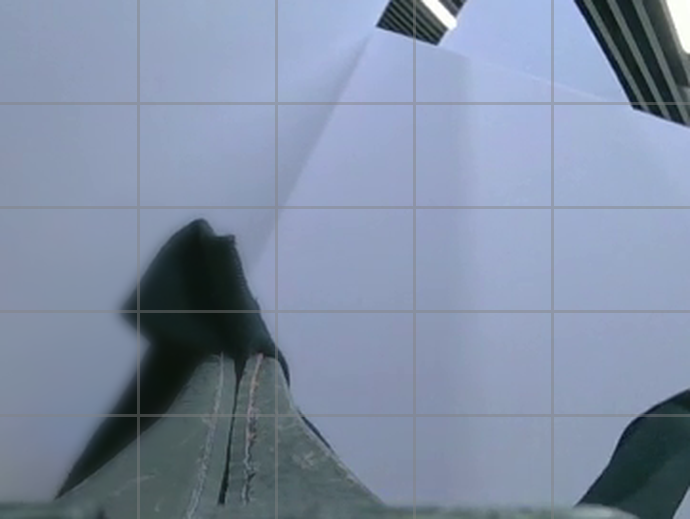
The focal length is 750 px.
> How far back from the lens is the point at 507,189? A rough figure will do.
Around 107 centimeters
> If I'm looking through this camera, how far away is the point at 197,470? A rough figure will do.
Around 9 centimeters
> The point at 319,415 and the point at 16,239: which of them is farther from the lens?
The point at 319,415
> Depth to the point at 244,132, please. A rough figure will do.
Around 108 centimeters
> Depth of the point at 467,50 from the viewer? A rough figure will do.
Around 121 centimeters
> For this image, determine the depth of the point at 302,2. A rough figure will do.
Around 108 centimeters
